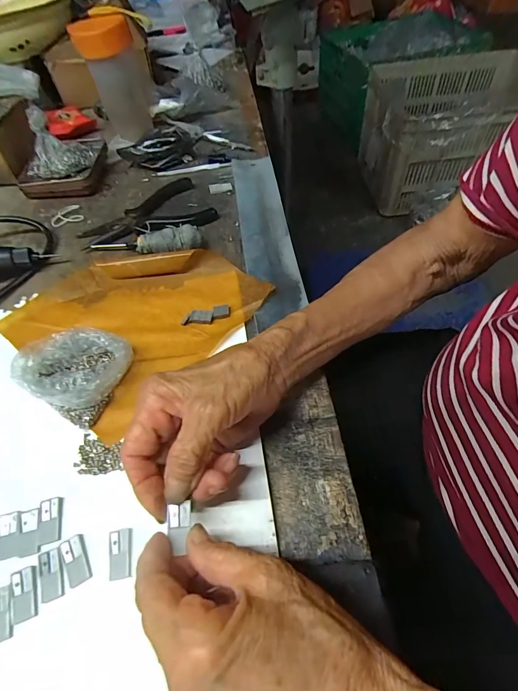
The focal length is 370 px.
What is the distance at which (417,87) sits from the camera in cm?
152.8

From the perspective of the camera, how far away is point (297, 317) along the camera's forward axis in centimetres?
26.2

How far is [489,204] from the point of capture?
0.245 m

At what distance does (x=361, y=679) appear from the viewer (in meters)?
0.142

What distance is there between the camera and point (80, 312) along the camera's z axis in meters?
0.366

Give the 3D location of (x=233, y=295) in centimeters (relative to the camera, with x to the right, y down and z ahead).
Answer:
(-2.4, -4.8, 36.1)

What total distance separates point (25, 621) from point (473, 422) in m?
0.307

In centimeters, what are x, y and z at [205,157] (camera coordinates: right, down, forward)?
(-7.8, -27.4, 54.5)

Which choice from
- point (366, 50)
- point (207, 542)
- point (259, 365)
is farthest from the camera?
point (366, 50)

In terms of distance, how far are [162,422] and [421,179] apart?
4.872 ft

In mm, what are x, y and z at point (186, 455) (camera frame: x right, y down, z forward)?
(-40, 60, 204)

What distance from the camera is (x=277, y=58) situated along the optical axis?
0.595 m

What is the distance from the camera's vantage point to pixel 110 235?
0.435 meters

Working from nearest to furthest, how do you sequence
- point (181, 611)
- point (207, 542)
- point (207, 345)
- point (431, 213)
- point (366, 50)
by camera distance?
point (181, 611), point (207, 542), point (207, 345), point (431, 213), point (366, 50)

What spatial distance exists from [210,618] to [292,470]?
126 millimetres

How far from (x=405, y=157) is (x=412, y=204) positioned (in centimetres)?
21.8

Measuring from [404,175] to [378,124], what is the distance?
31.8 centimetres

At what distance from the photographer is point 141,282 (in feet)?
1.268

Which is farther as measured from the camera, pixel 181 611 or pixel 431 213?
pixel 431 213

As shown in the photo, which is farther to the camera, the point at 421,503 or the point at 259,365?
the point at 421,503

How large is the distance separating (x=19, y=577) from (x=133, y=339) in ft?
0.618

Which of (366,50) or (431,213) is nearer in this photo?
(431,213)

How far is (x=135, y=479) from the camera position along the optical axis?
21.3 centimetres
